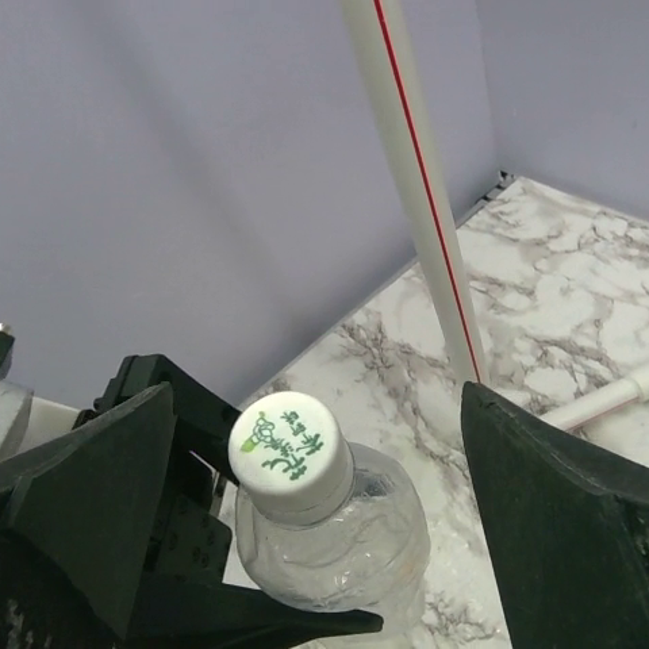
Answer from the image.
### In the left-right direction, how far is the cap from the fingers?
6 millimetres to the left

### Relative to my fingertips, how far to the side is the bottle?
5 millimetres to the right

